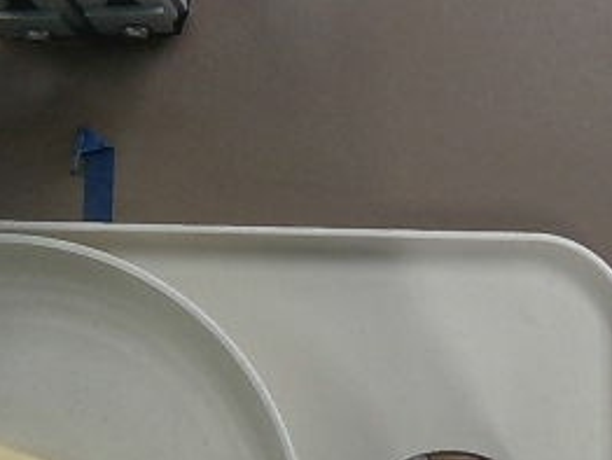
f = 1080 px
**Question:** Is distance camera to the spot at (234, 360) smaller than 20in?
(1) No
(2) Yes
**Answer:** (2) Yes

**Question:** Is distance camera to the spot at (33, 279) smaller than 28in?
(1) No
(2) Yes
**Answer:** (2) Yes

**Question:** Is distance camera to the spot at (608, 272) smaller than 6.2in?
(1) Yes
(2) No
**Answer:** (2) No

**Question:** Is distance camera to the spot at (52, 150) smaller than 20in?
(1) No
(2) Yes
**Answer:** (2) Yes

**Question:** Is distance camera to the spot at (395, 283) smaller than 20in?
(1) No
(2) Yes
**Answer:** (2) Yes

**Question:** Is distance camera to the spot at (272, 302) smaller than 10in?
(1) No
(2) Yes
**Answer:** (1) No

